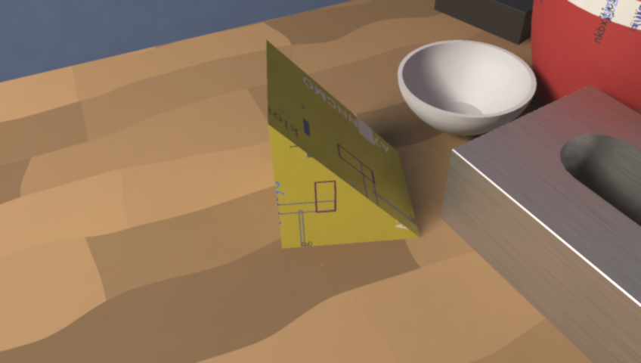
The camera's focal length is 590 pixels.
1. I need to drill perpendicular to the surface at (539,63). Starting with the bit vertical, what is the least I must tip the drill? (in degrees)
77 deg
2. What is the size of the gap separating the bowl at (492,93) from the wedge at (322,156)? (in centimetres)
3 cm
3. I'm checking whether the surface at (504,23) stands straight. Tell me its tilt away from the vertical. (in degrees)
0 deg
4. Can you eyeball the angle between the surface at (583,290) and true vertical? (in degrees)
0 deg
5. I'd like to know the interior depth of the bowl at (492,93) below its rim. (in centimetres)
4 cm
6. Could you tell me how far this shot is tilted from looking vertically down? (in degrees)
46 deg
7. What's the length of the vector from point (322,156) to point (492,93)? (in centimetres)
21 cm
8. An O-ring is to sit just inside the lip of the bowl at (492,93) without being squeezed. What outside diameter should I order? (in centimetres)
10 cm
